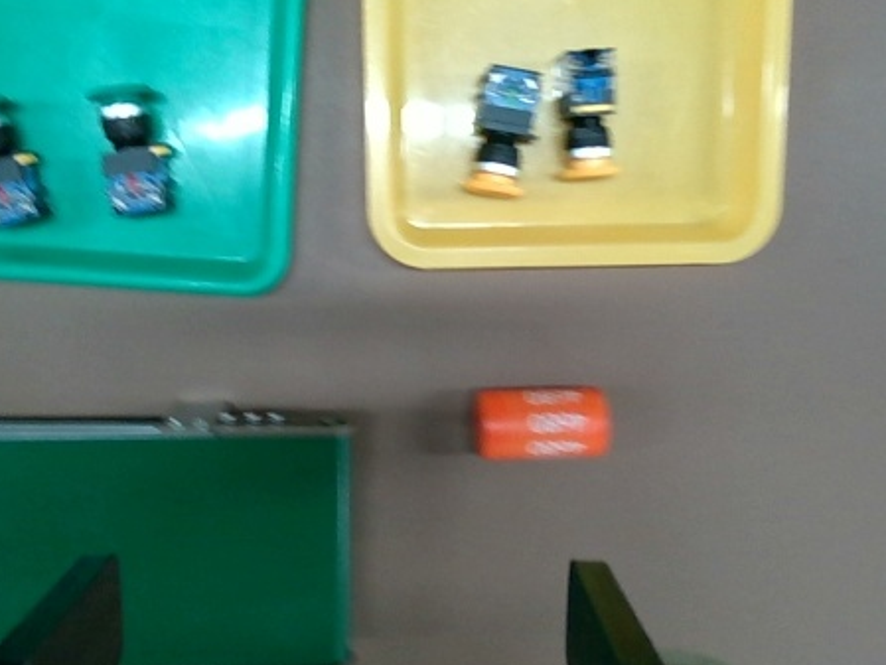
The forward offset of the buttons from the gripper's fingertips along the approach axis is 31.5 centimeters.
To line up with the buttons, the gripper must shift left.
On the wrist cam picture, the buttons are away from where the fingers aim, vertically, by 10.7 centimeters up.
